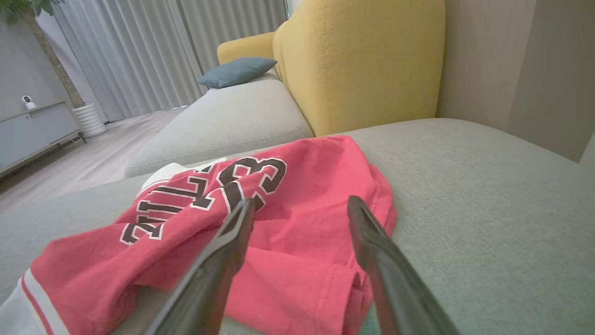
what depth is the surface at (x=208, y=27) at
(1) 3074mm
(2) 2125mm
1
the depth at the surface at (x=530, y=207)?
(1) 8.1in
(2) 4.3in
1
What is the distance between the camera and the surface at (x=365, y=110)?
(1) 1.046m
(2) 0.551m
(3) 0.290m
2
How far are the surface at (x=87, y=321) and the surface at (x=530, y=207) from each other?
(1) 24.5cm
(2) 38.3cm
2
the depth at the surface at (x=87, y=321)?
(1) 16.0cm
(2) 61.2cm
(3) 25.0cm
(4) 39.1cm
1
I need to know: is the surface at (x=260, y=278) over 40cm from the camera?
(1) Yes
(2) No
2
